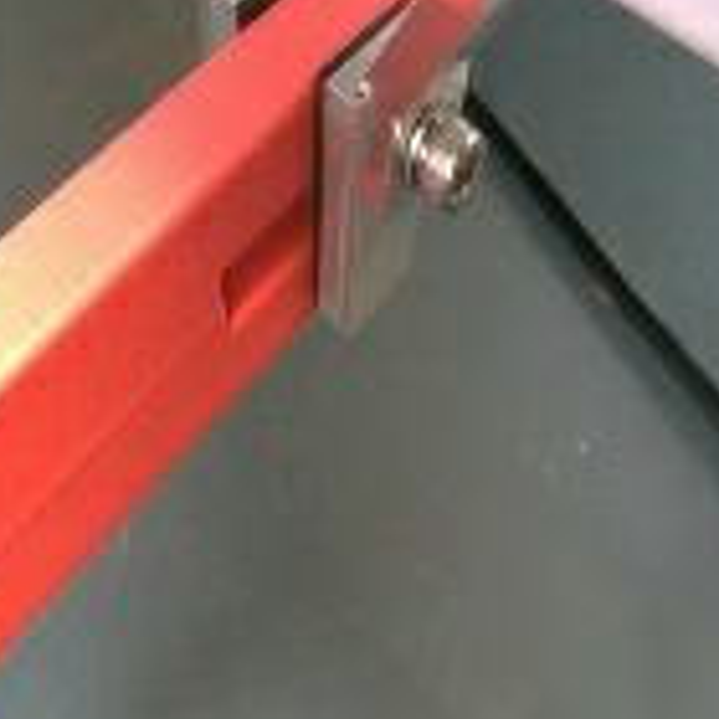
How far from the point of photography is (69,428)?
0.106m

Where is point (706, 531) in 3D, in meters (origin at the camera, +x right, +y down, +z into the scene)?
(0.101, 0.038, 0.245)

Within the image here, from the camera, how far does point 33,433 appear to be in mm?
101

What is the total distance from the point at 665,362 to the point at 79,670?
196mm

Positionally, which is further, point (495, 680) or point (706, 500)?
point (706, 500)

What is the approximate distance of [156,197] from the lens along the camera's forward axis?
0.107 meters

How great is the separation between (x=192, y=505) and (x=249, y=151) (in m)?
0.128

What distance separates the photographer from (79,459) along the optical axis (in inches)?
4.35

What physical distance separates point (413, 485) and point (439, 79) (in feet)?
0.426

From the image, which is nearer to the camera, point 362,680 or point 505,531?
point 362,680

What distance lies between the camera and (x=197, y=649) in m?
0.205

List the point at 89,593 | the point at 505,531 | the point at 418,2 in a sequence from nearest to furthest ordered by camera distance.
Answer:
the point at 418,2, the point at 89,593, the point at 505,531

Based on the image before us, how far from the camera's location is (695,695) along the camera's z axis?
220mm

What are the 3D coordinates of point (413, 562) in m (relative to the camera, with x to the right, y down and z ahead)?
(0.015, 0.043, 0.226)

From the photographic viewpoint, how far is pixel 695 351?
26.1 centimetres

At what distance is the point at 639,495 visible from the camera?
24.8cm

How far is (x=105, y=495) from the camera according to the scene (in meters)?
0.119

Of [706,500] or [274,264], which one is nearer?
[274,264]

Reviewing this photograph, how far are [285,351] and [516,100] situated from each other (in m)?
0.117

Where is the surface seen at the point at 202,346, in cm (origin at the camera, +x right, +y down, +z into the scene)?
(-2.4, -0.1, 12.2)

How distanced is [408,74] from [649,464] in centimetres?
16.7

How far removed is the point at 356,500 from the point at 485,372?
57 mm

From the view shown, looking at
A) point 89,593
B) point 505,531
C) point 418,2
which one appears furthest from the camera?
point 505,531
